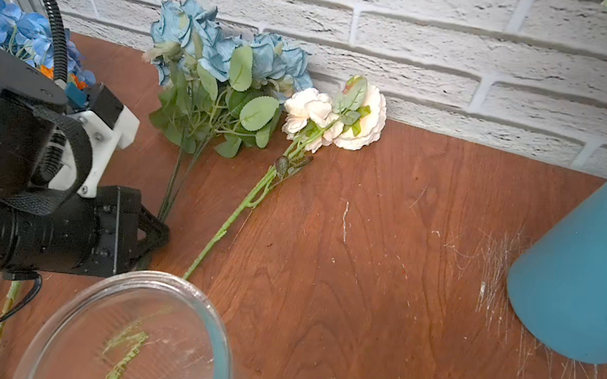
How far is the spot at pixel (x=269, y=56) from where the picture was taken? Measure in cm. 39 cm
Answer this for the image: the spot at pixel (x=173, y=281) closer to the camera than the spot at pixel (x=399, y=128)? yes
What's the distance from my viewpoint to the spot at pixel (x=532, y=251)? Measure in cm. 32 cm
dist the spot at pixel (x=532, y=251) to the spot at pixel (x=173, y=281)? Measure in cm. 32 cm
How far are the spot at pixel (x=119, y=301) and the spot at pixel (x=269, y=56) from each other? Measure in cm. 32 cm
